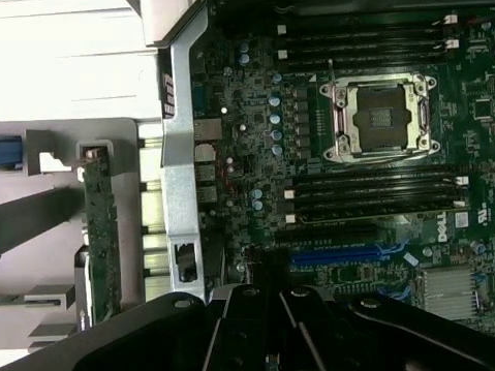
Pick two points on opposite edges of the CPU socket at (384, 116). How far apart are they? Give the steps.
True size ≈ 8.4 cm
Edge pixels: (333, 120), (429, 114)
Size in pixels = √((429 - 333)² + (120 - 114)²) = 96 px
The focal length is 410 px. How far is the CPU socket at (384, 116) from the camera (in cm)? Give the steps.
Depth = focal length · true size / size in pixels = 410 · 8.4 / 96 = 35.9 cm
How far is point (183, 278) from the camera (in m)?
0.20
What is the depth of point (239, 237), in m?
0.35
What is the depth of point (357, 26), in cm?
34.6
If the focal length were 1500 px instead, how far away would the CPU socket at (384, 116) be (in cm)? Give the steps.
Depth = focal length · true size / size in pixels = 1500 · 8.4 / 96 = 131.2 cm
